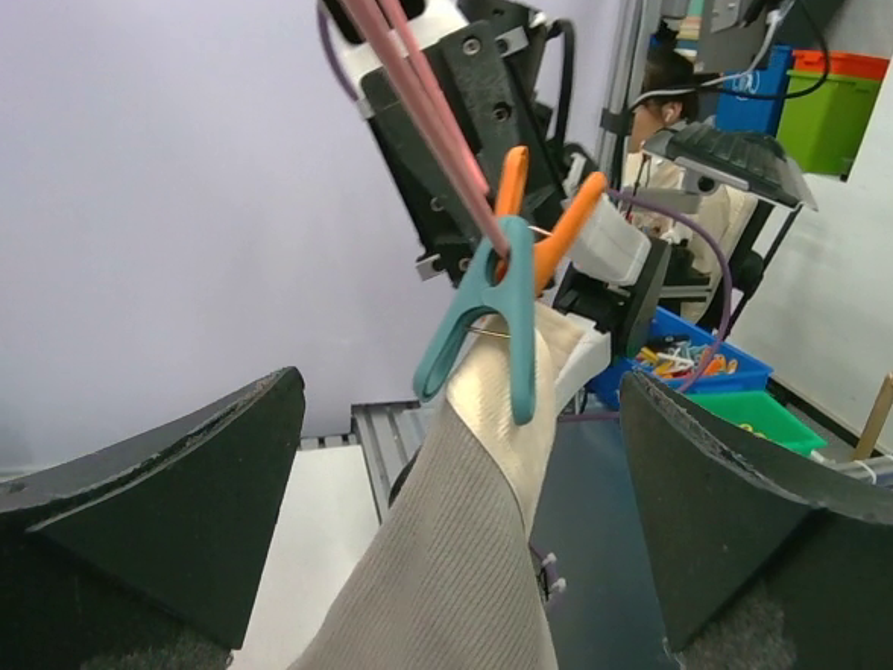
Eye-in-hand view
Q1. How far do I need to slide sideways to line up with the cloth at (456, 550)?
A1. 0.1 cm left

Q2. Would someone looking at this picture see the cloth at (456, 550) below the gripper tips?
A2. yes

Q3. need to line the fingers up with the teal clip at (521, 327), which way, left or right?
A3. right

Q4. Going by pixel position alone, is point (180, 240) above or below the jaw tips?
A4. above

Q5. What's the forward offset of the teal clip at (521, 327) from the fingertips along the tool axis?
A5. 1.7 cm

